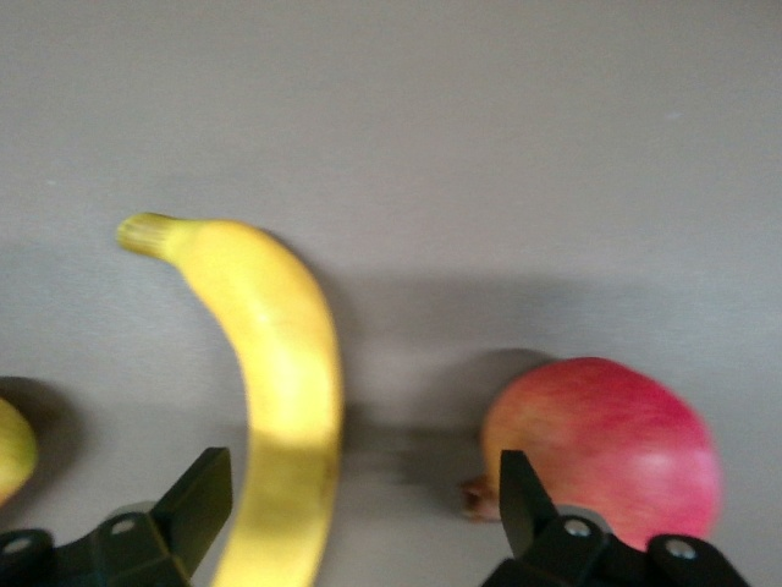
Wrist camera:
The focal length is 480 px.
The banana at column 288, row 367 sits 4.7 centimeters from the gripper's fingertips.
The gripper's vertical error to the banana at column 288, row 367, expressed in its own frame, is 3.7 centimeters up.
